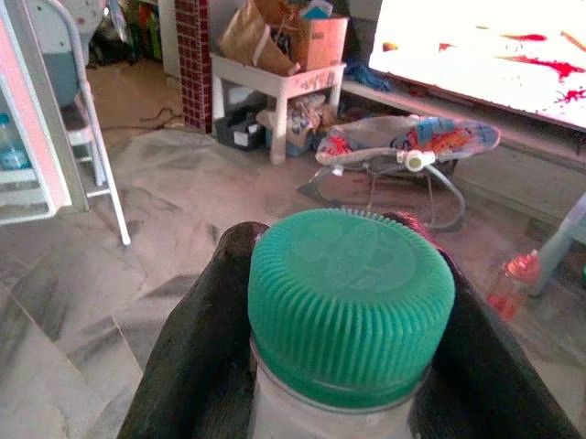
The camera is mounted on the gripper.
**What's the camera's distance to the point at (32,274)?**
108.1 cm

**How much depth separates the point at (390,272) from the point at (285,112)?**
154.2 cm

**Please determine whether the point at (104,259) is closer to the camera than the point at (334,91).**
yes

